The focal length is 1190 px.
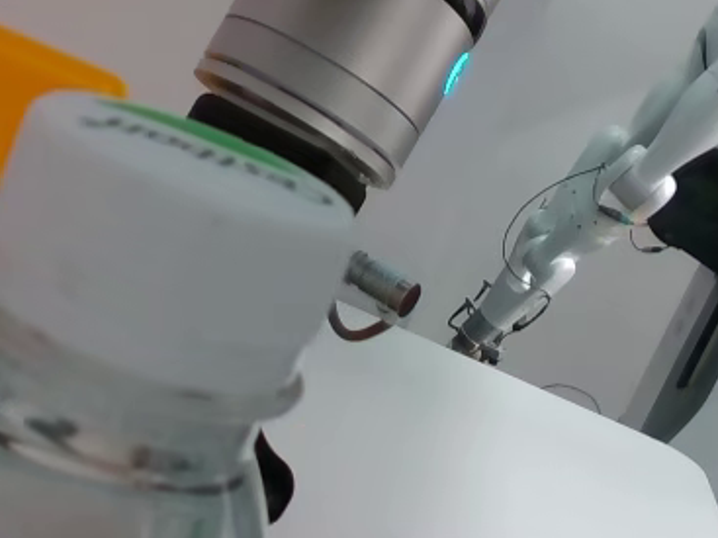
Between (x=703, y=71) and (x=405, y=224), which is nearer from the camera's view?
(x=405, y=224)

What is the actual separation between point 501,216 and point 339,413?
6.741ft

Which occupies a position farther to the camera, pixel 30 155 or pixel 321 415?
pixel 321 415

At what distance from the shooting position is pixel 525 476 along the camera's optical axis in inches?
22.88

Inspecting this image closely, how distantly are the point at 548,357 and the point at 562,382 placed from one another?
62mm

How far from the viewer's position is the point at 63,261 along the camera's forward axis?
9.9cm

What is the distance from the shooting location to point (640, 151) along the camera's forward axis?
182.8 centimetres

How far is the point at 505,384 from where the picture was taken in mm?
716

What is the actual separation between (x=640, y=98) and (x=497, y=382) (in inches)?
75.17

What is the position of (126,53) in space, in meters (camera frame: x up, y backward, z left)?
(0.141, -0.791, 0.152)

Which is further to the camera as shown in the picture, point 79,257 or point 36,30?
point 36,30

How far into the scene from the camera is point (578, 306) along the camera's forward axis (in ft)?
7.099

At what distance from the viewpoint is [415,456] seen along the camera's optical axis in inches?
21.73

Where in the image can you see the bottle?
(69, 519)

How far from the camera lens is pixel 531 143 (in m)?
2.570

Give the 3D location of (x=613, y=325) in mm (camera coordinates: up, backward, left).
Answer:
(-104, -2159, -463)

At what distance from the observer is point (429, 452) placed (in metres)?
0.564
